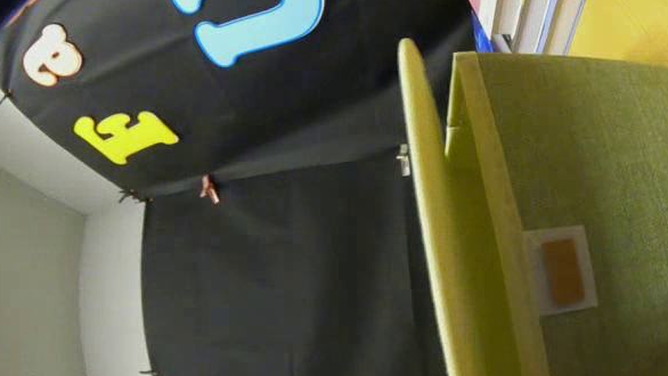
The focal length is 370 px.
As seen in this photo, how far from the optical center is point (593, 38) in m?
0.309

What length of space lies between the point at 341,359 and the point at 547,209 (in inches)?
37.39

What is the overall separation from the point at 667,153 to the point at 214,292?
1203 millimetres

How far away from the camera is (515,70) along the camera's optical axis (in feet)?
0.563

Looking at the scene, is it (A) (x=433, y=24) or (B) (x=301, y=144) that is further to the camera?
(B) (x=301, y=144)

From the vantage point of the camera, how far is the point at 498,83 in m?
0.170

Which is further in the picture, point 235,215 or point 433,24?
point 235,215

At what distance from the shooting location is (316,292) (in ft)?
3.390

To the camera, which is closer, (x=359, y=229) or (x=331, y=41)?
(x=331, y=41)

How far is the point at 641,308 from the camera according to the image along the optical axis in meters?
0.111

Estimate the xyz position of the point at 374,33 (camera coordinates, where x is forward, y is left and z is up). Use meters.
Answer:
(0.818, -0.059, 0.417)

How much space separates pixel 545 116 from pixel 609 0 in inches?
10.19

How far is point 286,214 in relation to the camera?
1.168m

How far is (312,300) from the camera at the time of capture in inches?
40.39

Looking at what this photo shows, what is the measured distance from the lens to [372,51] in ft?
2.891

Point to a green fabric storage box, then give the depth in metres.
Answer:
(649,267), 0.117 metres

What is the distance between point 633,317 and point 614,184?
73 mm

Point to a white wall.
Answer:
[10, 289]

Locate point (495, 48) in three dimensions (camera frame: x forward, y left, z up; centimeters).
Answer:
(41.4, -18.0, 21.1)
